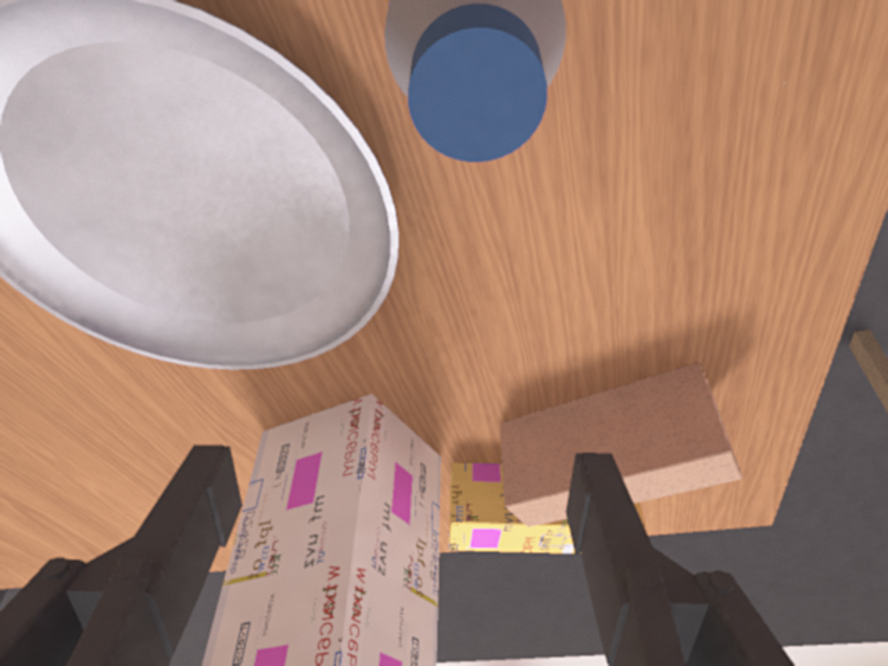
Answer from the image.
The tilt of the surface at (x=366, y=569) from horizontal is 90°.
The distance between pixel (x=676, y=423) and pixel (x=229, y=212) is 253 millimeters.
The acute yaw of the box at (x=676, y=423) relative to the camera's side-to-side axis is 31°.
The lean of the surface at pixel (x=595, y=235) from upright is 90°.
